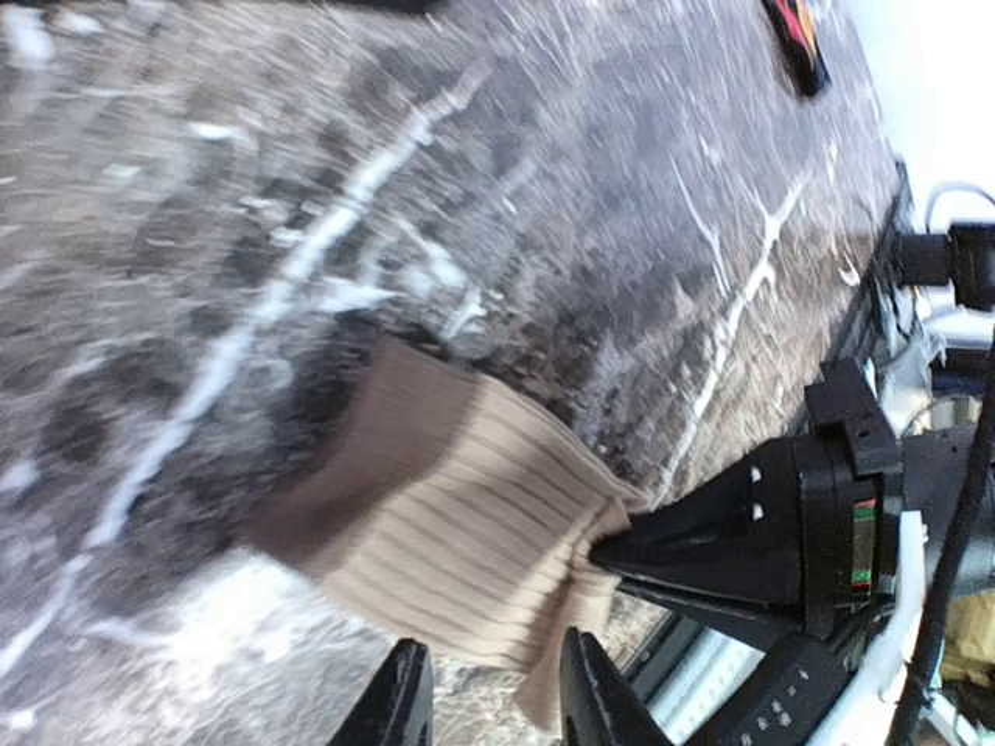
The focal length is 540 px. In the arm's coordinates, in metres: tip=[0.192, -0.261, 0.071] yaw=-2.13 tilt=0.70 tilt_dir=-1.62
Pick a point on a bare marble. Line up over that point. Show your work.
Bare marble: at (588, 198)
Where the gripper would land: (377, 561)
Error right in the image ≈ 0.089 m
Error up in the image ≈ 0.105 m
Image right, in the arm's axes = (cos(yaw), sin(yaw)) = (cos(-2.13), sin(-2.13)) = (-0.531, -0.848)
Image up, in the arm's axes = (-sin(yaw), cos(yaw)) = (0.848, -0.531)
Move = error right × image right + error up × image up = 0.089 × (-0.531, -0.848) + 0.105 × (0.848, -0.531) = (0.042, -0.131) m
Goal = tip + move = (0.192, -0.261) + (0.042, -0.131) = (0.234, -0.392) m
Distance to move = √(0.042² + (-0.131)²) = 0.138 m
Already lined up (within 0.02 m)? 0.138 ≥ 0.02, so no
